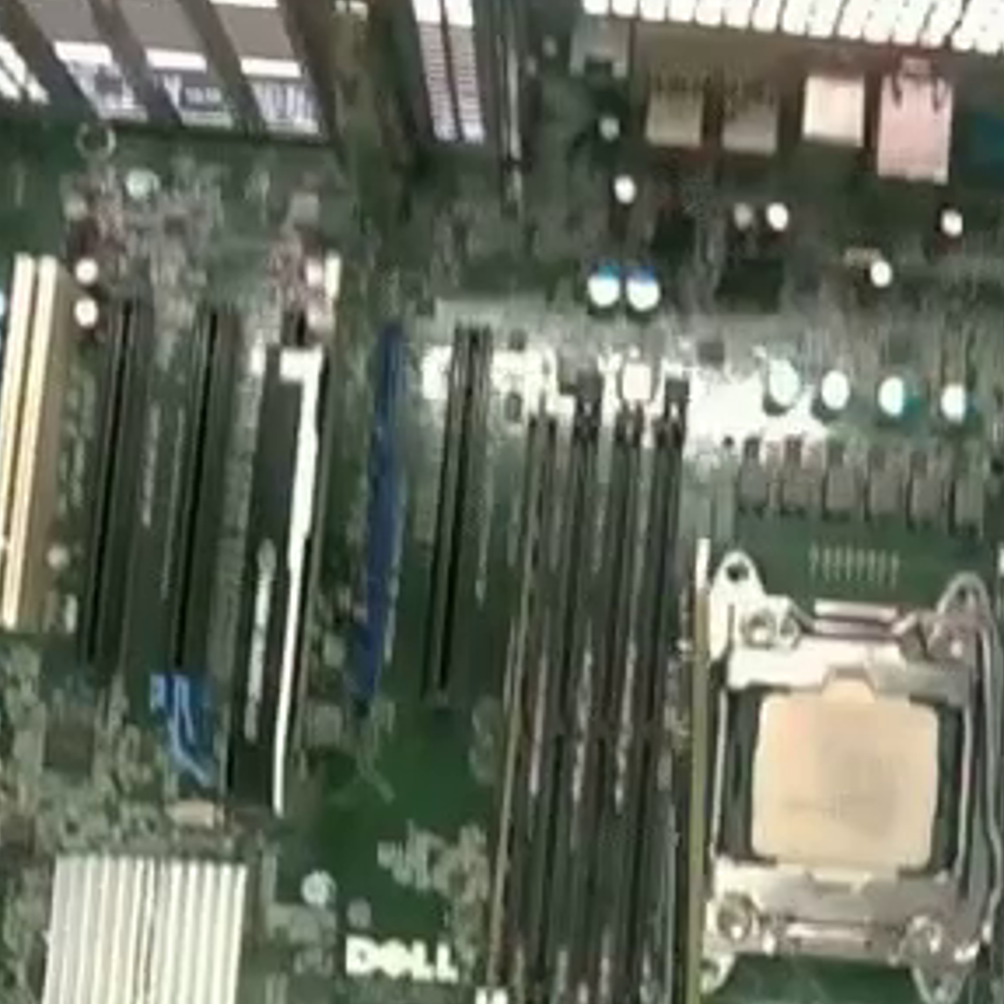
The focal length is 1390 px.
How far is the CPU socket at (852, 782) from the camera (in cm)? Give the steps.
Physical size ≈ 8.3 cm
Edge pixels: (851, 959), (854, 606)
Size in the image = √((854 - 851)² + (959 - 606)²) = 353 px
Depth = focal length · physical size / size in the image = 1390 · 8.3 / 353 = 32.7 cm
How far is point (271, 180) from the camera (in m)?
0.335
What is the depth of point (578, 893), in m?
0.325
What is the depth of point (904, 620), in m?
0.329
